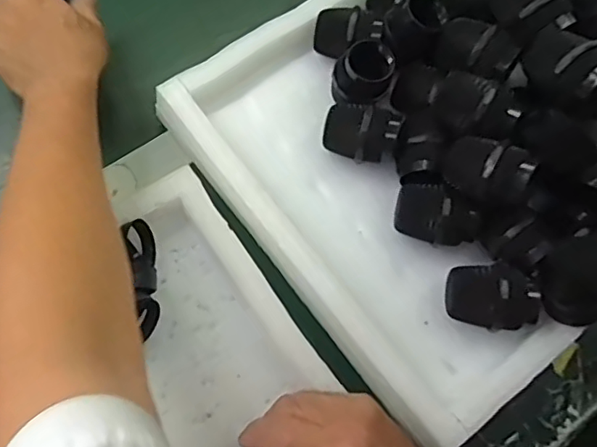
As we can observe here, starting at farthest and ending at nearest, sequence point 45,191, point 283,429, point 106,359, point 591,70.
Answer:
point 591,70 → point 283,429 → point 45,191 → point 106,359

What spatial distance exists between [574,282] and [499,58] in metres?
0.173

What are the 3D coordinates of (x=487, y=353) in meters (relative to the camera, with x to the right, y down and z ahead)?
(0.136, 0.095, 0.457)

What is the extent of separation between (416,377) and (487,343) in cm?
6.8

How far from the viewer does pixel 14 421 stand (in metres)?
0.243

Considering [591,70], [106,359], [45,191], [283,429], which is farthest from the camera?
[591,70]

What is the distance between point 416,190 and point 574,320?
0.142 meters

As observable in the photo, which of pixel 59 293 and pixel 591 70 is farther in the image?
pixel 591 70

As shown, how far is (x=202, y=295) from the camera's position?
0.445 metres

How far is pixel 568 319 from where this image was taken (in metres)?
0.451

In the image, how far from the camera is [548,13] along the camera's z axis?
45.8 centimetres

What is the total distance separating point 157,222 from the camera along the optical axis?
0.448 m

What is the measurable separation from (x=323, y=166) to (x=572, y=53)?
19.4cm

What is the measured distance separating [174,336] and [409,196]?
0.214m

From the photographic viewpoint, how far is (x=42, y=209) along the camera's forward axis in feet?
0.973

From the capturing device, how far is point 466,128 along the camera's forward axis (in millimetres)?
449

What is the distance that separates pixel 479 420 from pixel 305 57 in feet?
1.054

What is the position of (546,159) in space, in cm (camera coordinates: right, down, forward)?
(17.5, -4.7, 44.5)

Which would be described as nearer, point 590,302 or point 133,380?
point 133,380

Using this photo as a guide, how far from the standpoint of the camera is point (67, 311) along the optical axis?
0.274 m

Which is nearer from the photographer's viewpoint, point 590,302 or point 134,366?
point 134,366

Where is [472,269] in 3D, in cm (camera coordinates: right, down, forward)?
(12.5, 3.2, 45.1)

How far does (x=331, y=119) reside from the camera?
47.4 cm
